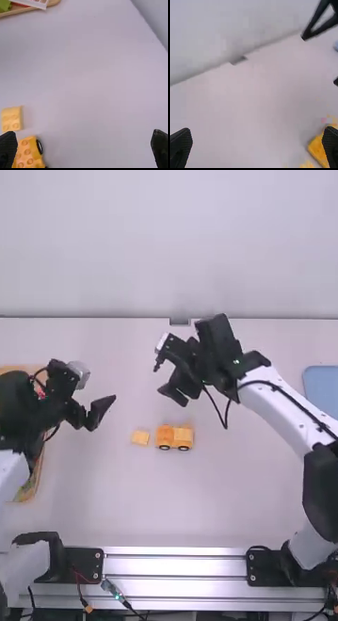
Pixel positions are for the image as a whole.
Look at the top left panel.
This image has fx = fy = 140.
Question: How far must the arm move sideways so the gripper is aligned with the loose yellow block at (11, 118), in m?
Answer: It's 0.129 m to the left.

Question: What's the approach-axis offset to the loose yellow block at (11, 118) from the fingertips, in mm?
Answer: 128 mm from the fingertips.

